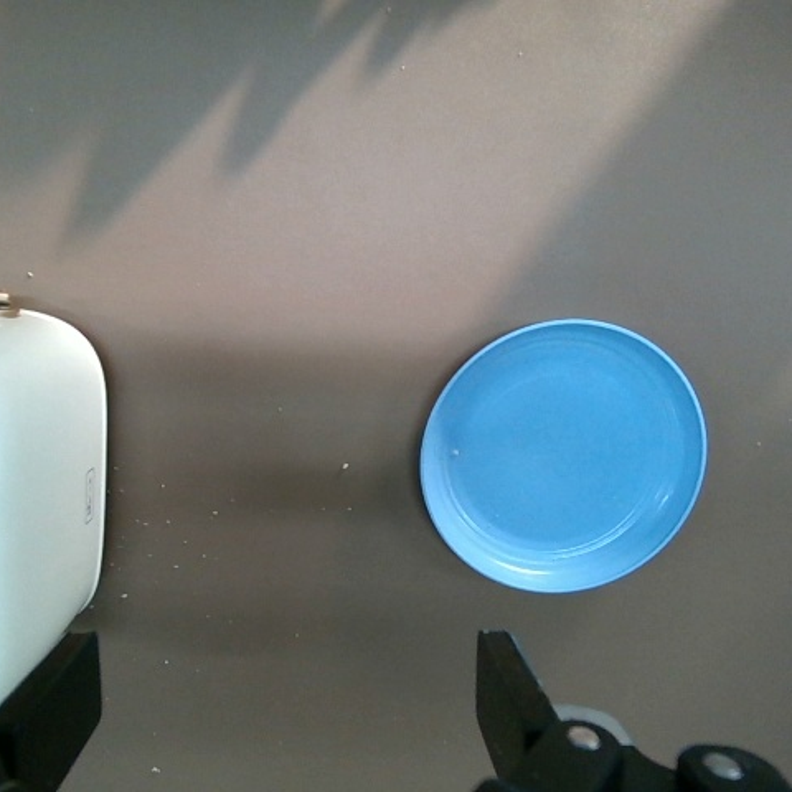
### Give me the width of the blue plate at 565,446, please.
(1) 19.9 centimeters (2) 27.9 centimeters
1

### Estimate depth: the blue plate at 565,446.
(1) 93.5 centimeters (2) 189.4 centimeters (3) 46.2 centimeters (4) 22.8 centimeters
3

